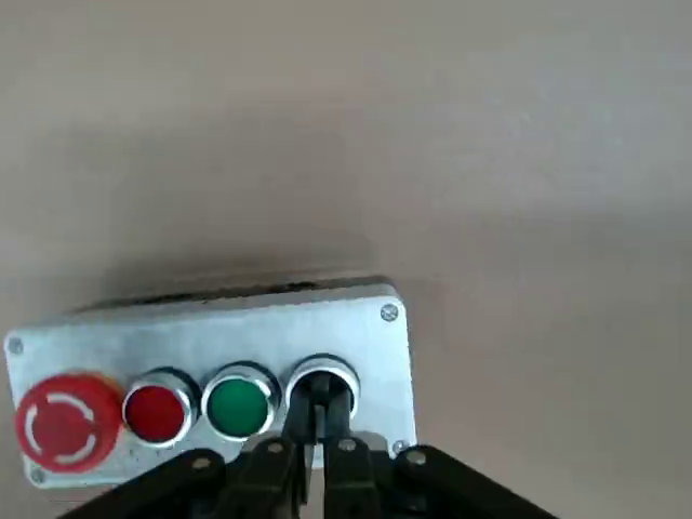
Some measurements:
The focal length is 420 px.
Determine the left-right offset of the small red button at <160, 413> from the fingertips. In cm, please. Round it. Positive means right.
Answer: -6
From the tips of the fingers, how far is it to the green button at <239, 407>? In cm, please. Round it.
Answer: 3
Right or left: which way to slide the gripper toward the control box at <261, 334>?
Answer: left
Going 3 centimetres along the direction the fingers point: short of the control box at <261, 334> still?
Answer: no
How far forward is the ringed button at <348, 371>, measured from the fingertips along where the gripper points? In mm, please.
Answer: 7
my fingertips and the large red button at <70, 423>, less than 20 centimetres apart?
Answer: yes
